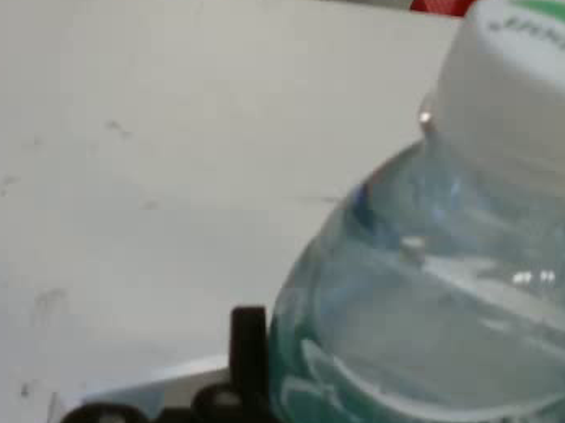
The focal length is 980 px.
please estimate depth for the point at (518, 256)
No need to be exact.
6 inches
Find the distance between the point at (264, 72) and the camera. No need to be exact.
19 inches
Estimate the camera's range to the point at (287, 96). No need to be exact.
18 inches
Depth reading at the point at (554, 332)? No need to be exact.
6 inches
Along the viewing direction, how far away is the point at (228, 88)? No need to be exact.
18 inches
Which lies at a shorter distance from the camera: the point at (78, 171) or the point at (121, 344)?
the point at (121, 344)
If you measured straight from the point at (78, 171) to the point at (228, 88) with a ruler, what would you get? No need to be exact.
4 inches
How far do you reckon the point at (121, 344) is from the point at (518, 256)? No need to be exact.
8 inches
